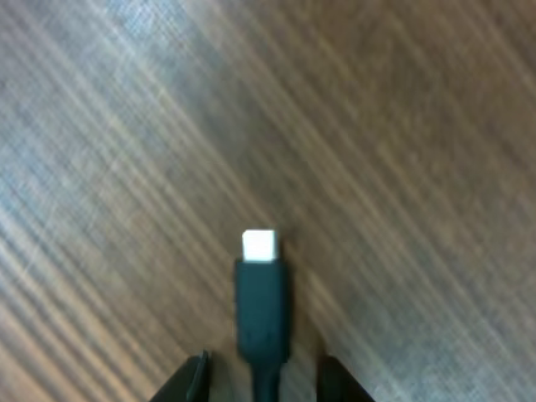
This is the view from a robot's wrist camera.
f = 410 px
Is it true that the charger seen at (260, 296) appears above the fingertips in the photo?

Yes.

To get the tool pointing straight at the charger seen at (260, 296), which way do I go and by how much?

Left by 0.000 m, up by 0.020 m.

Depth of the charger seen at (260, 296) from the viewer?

Approx. 0.089 m.

